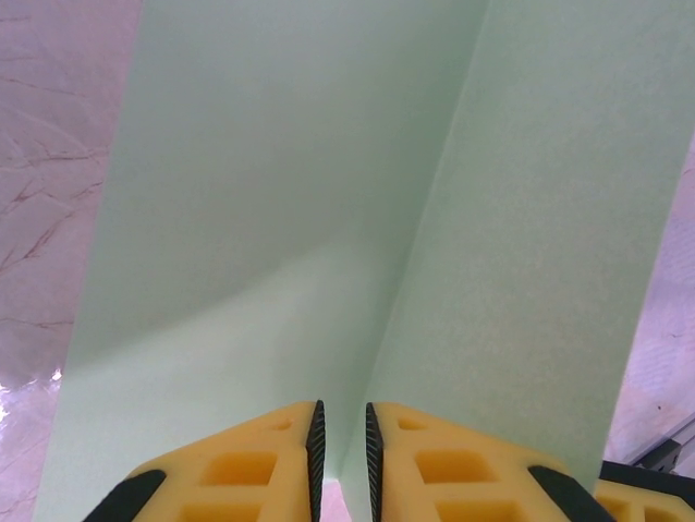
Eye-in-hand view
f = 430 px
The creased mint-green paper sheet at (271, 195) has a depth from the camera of 11.9 cm.
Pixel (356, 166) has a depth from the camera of 13.2 cm.
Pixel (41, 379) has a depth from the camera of 9.9 cm.
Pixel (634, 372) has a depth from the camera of 32.1 cm.
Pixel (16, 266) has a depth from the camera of 9.0 cm.
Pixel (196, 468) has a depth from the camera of 6.4 cm.
